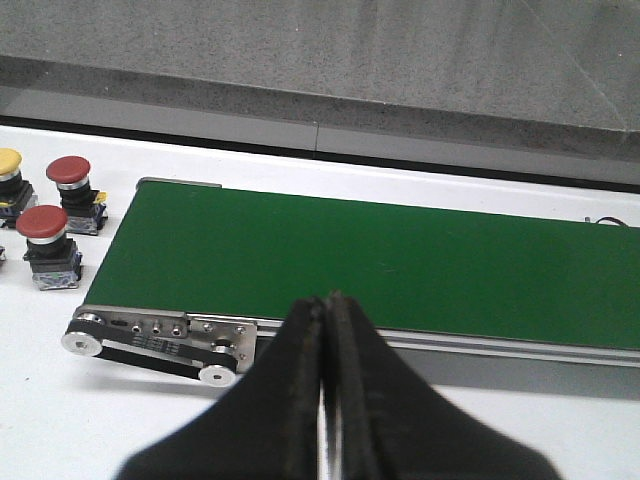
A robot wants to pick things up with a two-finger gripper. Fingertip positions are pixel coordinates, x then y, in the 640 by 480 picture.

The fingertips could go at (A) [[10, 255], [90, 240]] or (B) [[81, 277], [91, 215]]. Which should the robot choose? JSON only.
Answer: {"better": "A", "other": "slips"}

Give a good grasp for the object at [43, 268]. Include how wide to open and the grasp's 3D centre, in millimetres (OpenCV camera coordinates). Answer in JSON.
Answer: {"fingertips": [[11, 256], [86, 233]], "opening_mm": 60, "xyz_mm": [-235, 23, 429]}

